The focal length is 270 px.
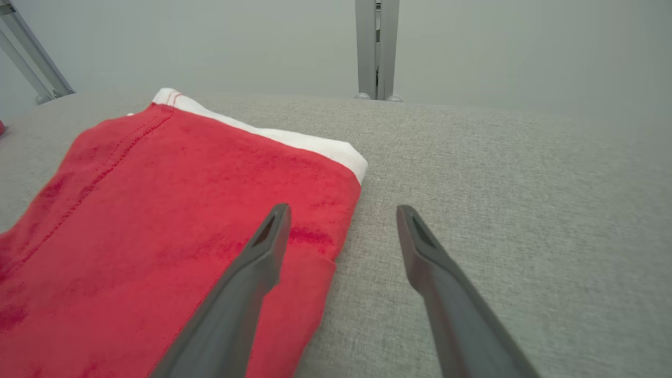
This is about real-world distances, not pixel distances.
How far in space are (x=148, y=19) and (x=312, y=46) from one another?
40.3cm

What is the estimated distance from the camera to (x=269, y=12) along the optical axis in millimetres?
521

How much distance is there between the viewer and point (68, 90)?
2.737 feet

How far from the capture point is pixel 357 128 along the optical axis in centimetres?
23.8

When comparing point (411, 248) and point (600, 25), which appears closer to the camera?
point (411, 248)

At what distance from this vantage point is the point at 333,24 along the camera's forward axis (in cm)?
50.4

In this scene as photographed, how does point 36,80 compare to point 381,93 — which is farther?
point 36,80

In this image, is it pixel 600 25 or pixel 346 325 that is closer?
pixel 346 325

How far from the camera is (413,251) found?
84 millimetres

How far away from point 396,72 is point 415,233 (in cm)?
51.4

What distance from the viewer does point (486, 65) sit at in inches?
18.70

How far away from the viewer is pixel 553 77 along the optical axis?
1.493 feet

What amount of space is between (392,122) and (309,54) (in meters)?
0.39

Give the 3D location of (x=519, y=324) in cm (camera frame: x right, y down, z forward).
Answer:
(7.8, 5.7, 11.2)

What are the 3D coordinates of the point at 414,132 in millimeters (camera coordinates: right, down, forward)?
(67, -48, 230)

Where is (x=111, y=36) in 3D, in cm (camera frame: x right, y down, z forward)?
(-57.1, -38.9, 65.4)

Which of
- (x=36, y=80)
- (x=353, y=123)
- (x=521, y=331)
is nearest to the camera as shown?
(x=521, y=331)

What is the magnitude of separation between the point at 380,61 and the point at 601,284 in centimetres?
50.3

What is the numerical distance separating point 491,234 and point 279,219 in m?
0.12

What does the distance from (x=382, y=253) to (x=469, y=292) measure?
73 mm

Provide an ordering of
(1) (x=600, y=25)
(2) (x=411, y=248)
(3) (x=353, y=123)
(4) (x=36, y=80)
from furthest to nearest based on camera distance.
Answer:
(4) (x=36, y=80) → (1) (x=600, y=25) → (3) (x=353, y=123) → (2) (x=411, y=248)

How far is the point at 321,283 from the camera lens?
12.1 centimetres

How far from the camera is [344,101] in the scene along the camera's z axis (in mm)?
293
